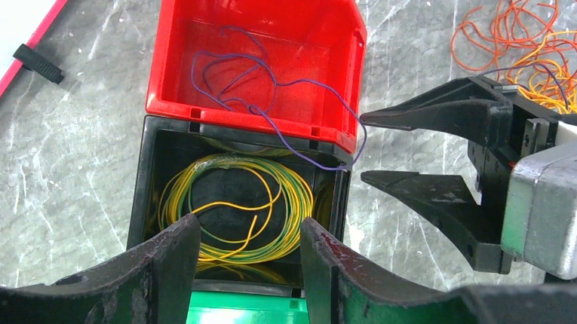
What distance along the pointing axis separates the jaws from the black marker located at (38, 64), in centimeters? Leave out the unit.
15.1

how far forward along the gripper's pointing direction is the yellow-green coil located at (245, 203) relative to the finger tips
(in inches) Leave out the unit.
4.0

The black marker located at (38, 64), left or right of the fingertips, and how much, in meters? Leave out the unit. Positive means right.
-0.173

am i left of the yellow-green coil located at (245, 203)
No

